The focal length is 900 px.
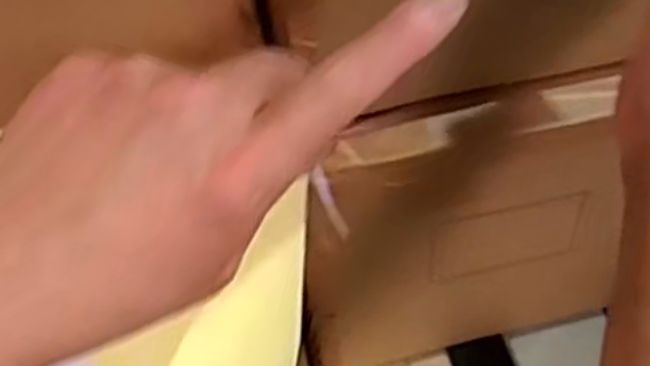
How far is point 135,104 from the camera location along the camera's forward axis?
0.885ft

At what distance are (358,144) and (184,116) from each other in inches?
7.35

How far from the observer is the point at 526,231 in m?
0.530

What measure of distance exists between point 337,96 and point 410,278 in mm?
292

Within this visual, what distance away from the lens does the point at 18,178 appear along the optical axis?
270 millimetres

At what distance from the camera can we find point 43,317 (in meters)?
0.258

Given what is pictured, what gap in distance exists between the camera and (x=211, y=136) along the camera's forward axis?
264 millimetres

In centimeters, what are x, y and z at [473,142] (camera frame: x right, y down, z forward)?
(7.6, -2.1, 45.8)

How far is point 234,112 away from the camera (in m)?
0.269

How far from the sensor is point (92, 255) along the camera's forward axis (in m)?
0.260

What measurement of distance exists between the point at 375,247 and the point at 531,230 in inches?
3.92

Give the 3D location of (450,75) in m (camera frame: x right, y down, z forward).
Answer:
(0.060, -0.051, 0.426)

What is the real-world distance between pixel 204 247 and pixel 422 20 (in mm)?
95

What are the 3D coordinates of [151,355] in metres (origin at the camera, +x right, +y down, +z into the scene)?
(-0.063, 0.063, 0.337)

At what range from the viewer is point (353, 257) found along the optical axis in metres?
0.502

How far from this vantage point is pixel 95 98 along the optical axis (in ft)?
0.903

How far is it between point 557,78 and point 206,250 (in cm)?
23.3
